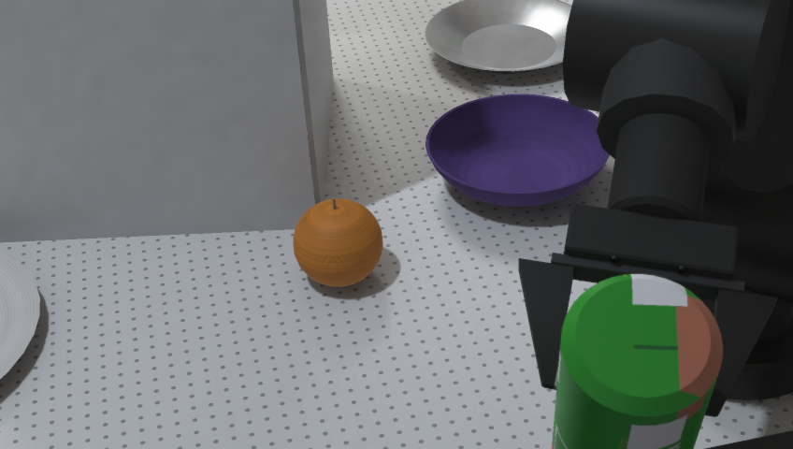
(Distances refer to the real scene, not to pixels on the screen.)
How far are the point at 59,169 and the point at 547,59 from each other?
0.52 meters

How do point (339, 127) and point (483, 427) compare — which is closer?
point (483, 427)

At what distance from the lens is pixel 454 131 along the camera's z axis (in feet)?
3.76

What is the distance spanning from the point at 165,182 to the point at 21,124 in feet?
0.41

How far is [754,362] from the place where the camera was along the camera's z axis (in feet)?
2.83

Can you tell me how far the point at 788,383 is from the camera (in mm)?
874

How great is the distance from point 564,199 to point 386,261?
17.6 centimetres

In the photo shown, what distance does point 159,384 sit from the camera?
0.93m

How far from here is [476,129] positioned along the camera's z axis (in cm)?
115.9

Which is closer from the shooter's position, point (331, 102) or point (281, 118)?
point (281, 118)

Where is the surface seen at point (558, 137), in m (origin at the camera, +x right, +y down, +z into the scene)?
(0.151, -0.080, 1.150)

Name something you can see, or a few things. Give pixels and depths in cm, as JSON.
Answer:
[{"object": "bowl", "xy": [516, 149], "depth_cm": 115.7}]

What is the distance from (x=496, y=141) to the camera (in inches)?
45.67

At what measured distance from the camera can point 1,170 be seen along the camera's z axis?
3.417ft

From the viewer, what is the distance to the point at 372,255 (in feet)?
3.23

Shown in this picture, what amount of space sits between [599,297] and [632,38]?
19.5 centimetres

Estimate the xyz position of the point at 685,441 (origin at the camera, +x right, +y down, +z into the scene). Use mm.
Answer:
(131, 98, 561)

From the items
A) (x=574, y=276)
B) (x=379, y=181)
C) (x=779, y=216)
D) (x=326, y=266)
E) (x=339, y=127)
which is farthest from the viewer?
(x=339, y=127)
